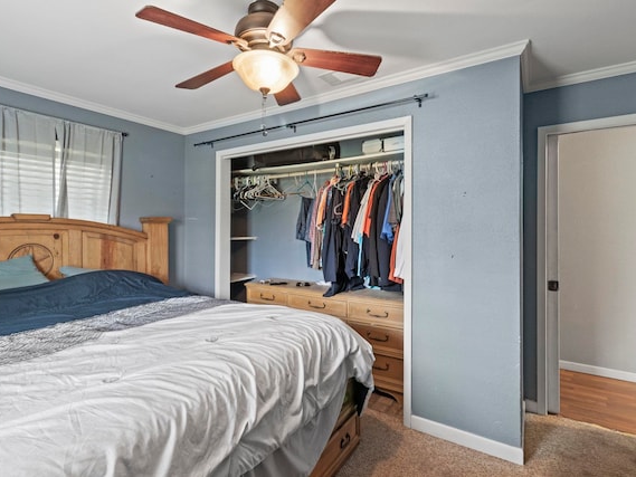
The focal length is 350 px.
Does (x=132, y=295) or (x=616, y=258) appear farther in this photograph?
(x=616, y=258)

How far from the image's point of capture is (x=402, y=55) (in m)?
2.11

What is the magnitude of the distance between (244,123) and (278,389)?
2.58 metres

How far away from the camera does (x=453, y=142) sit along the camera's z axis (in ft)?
7.20

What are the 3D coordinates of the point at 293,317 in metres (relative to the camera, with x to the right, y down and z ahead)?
(-0.13, 0.41, 1.80)

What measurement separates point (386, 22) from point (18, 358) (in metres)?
2.16

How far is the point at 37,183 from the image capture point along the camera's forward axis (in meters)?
2.53

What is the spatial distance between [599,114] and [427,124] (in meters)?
1.10

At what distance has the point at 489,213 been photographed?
6.84ft

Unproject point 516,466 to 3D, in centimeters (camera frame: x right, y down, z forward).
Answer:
(110, 127, 197)

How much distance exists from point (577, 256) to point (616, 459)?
6.09ft

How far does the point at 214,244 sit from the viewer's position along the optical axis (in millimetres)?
3440

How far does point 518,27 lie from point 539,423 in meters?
2.45

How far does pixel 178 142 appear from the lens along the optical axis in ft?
11.7

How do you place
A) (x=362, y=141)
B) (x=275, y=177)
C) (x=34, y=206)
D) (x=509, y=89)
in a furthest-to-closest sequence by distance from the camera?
(x=275, y=177), (x=362, y=141), (x=34, y=206), (x=509, y=89)

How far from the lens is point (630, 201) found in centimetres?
317

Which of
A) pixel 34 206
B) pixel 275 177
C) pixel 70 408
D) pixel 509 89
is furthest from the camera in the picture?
pixel 275 177

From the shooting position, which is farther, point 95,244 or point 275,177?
point 275,177

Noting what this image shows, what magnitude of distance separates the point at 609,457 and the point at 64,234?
3903mm

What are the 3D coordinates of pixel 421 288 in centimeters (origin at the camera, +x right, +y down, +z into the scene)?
(68, 33, 232)

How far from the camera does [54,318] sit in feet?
5.73

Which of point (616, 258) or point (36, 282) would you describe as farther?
point (616, 258)

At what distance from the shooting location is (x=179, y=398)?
98 cm
